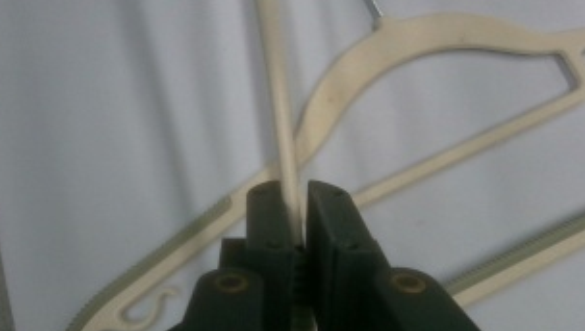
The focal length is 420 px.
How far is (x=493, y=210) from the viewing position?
0.642 ft

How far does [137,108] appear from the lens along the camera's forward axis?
0.605 ft

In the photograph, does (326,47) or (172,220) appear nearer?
(172,220)

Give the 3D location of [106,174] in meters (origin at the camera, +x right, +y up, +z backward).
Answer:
(-0.082, -0.004, -0.178)

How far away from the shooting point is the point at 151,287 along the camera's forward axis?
16.9 cm

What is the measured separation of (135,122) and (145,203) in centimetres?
3.7

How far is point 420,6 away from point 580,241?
0.130 meters

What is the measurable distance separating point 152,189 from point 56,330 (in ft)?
0.233

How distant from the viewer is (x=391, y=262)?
0.609 ft

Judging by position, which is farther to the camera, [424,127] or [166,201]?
[424,127]

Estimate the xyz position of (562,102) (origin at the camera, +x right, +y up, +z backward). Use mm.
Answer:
(125, 29, -207)

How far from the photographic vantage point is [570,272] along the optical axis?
195mm

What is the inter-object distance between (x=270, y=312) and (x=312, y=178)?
0.118m

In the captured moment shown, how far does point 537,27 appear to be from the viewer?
21.6 cm

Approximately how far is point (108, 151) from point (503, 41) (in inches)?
7.46

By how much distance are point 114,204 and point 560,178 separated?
0.202 m

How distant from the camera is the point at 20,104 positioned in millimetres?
178

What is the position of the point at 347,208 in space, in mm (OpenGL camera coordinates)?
(11, -9, -88)

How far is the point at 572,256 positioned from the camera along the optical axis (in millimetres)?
196

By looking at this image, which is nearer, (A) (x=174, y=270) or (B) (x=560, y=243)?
(A) (x=174, y=270)

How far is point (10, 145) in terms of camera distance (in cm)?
17.5
